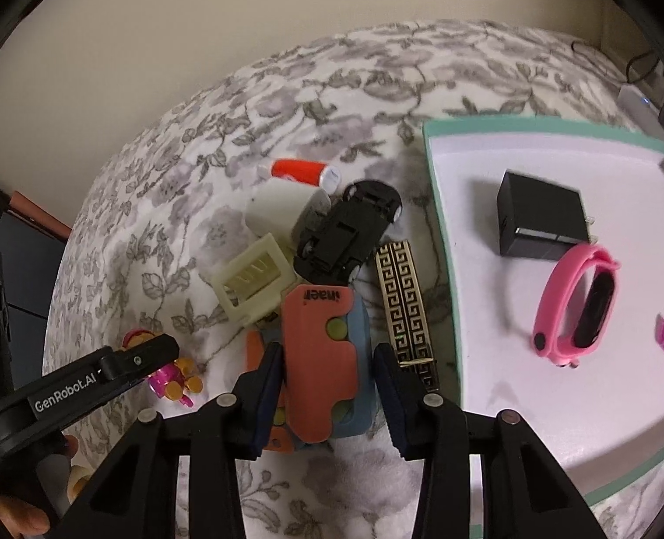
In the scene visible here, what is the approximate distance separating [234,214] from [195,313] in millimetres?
89

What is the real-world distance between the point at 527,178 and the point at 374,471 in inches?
7.03

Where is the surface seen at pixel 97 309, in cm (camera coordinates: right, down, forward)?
(-32.8, 5.2, 26.6)

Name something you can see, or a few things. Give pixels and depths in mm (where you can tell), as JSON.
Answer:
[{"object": "gold-patterned strip", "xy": [409, 304], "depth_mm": 129}, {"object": "black toy car", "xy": [349, 230], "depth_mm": 143}, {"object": "coral-and-blue toy block", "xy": [323, 361], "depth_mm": 105}, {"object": "red-and-white tube", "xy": [301, 173], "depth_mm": 173}, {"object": "pink wristband", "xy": [577, 304]}, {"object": "teal-rimmed tray", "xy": [445, 224]}]

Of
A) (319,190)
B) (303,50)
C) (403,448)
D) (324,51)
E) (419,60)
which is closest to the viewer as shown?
(403,448)

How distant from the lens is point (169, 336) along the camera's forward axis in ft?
0.477

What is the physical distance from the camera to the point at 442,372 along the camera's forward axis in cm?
12.3

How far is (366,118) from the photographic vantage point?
205 millimetres

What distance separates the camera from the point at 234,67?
0.373m

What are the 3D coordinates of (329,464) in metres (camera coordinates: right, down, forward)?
(-0.001, 0.110, 0.122)

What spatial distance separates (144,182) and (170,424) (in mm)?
407

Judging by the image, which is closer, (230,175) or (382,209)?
(382,209)

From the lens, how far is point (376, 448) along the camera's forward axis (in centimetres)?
11.9

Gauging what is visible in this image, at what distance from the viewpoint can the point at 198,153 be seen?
0.283 meters

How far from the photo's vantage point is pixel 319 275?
138 mm

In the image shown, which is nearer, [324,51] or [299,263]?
[299,263]

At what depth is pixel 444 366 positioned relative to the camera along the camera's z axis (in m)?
0.124

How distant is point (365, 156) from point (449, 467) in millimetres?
193
